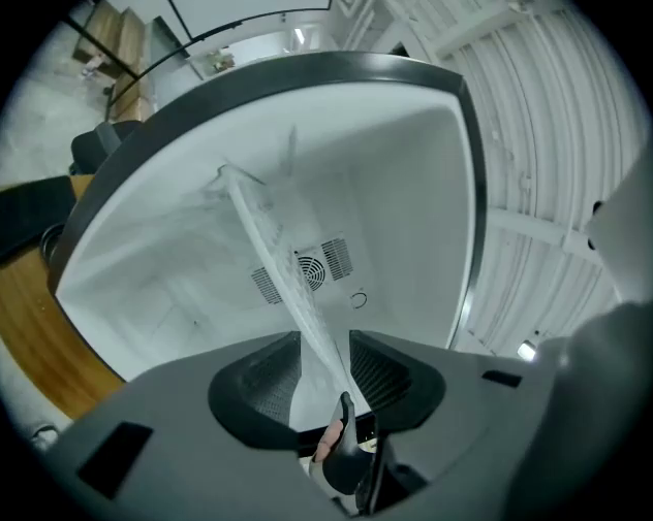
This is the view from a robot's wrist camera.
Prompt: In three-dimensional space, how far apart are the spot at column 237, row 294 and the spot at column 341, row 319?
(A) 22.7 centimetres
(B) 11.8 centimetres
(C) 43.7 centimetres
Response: (A) 22.7 centimetres

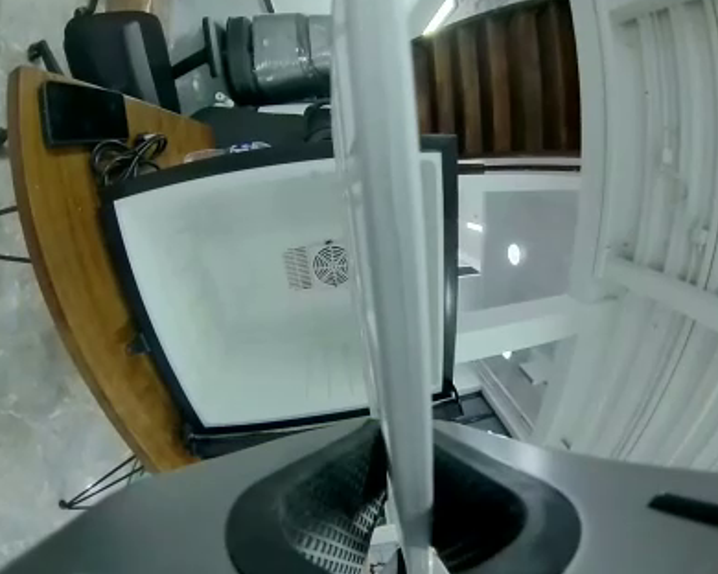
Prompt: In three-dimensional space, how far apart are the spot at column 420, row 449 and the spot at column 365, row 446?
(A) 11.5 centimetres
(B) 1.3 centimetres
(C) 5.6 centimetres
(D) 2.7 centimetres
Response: (D) 2.7 centimetres

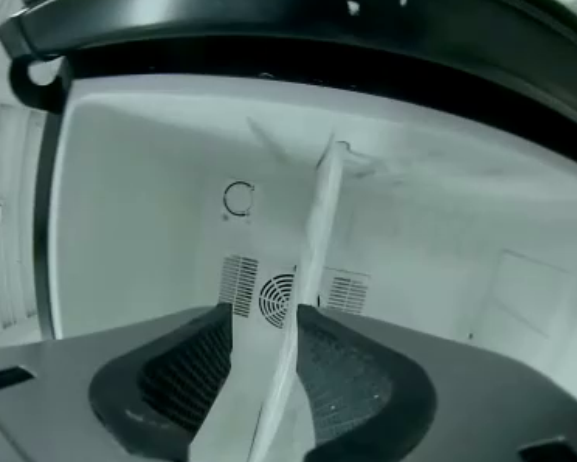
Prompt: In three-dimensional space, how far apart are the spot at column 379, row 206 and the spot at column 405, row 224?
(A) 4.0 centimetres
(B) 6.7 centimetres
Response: (A) 4.0 centimetres

